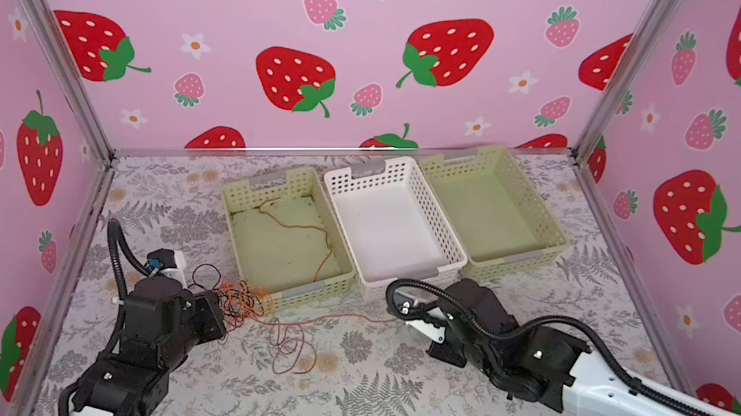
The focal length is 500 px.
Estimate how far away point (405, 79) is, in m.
1.120
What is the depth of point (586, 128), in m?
1.221
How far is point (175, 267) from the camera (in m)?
0.718
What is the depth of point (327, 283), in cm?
93.0
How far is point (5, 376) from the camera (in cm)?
89.1
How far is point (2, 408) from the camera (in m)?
0.881
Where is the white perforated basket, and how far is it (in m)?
(392, 230), 1.081 m
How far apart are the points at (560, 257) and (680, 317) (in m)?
0.229
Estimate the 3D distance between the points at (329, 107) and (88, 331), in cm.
69.4
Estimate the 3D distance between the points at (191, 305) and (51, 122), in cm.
59.7
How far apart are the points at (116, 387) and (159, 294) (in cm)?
10.9
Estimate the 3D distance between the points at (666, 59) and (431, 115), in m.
0.469
